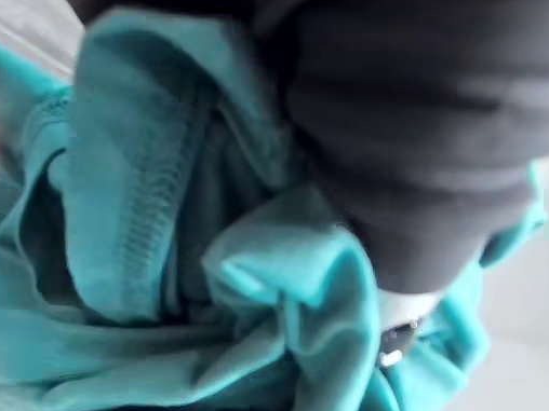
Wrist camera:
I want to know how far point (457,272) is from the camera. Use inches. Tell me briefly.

The depth at point (457,272) is 2.7 in.

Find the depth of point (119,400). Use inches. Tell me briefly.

The camera is separated from point (119,400) by 2.9 in.

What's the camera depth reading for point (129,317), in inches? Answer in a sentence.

Seen from the camera, point (129,317) lies at a depth of 3.1 in.

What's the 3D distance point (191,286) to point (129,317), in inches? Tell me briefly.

The straight-line distance between point (191,286) and point (129,317) is 0.7 in.

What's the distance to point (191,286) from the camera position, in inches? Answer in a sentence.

In this image, the depth of point (191,286) is roughly 3.0 in.

